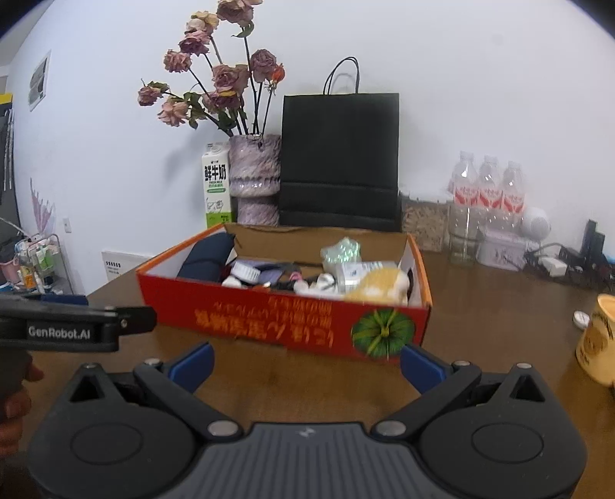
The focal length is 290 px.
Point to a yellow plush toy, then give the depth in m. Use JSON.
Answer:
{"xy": [379, 282], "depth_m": 0.295}

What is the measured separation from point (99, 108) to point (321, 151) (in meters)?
1.052

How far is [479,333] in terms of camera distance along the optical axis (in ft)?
1.008

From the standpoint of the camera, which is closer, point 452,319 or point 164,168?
point 452,319

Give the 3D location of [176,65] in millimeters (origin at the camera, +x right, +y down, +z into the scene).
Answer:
(-303, -485, 469)

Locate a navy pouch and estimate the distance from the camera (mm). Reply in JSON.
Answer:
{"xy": [208, 257], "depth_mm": 355}

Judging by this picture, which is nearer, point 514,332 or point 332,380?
point 332,380

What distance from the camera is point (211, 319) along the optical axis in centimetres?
29.9

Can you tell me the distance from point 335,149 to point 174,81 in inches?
24.69

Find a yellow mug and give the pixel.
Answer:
(600, 338)

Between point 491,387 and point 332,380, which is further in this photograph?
point 332,380

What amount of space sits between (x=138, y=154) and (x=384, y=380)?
1.058m

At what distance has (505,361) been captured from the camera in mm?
256

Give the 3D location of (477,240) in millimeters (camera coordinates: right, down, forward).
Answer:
(340, -74, 502)

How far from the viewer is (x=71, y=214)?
111.2 cm

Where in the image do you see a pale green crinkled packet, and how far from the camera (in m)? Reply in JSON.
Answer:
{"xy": [342, 250], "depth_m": 0.421}

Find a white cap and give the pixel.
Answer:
(580, 318)

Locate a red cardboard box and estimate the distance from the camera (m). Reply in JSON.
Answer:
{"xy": [269, 319], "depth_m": 0.277}

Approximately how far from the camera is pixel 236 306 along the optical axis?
0.917 feet

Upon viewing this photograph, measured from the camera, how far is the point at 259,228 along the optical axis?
1.608ft

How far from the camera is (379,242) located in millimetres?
450

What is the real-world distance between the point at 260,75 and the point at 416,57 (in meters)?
0.368

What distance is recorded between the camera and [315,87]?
594 millimetres
